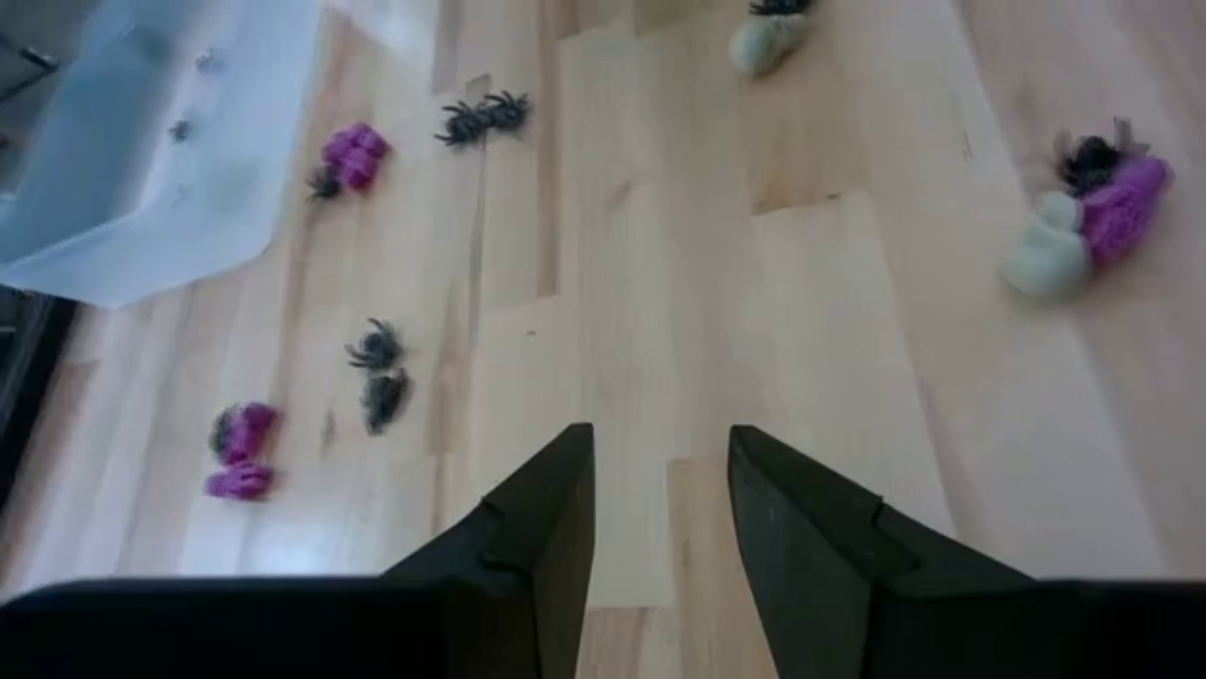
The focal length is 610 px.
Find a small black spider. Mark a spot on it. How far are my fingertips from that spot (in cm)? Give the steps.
Where the fingertips would meet: pixel (664, 451), depth ≈ 11.0 cm
Small black spider: pixel (379, 349), depth ≈ 29.7 cm
Ahead = object depth - fingertip depth = 29.7 - 11.0 = 18.7 cm
Right of the fingertips ≈ -12.2 cm
Down from the fingertips ≈ -1.7 cm
Straight-line distance = √(ahead² + right² + down²) = √(18.7² + (-12.2)² + (-1.7)²) = 22.4 cm
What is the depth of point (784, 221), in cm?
23.5
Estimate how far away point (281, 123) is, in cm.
40.3
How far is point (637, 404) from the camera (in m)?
0.233
